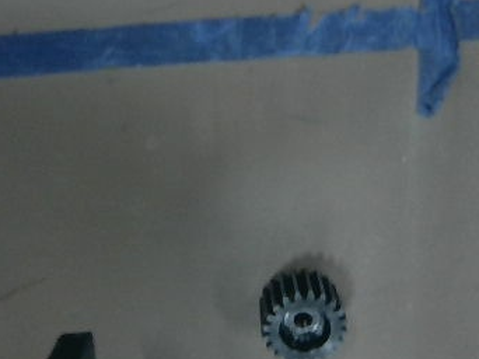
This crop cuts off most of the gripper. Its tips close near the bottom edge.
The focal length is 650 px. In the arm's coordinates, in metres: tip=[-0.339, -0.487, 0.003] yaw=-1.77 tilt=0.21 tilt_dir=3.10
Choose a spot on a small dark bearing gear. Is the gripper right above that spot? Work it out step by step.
Small dark bearing gear: pixel (304, 321)
Going straight down, the gripper lands at: (283, 329)
Gap right in the image: about 0.006 m
Gap up in the image: about 0.000 m
Image right, in the arm's axes = (cos(yaw), sin(yaw)) = (cos(-1.77), sin(-1.77)) = (-0.198, -0.980)
Image up, in the arm's axes = (-sin(yaw), cos(yaw)) = (0.980, -0.198)
Move = gap right * image right + gap up * image up = 0.006 * (-0.198, -0.980) + 0.000 * (0.980, -0.198) = (-0.001, -0.006) m
New position = tip + move = (-0.339, -0.487) + (-0.001, -0.006) = (-0.340, -0.493) m
Length of the move = sqrt((-0.001)^2 + (-0.006)^2) = 0.006 m
Lined up (within 0.02 m)? 0.006 < 0.02, so yes
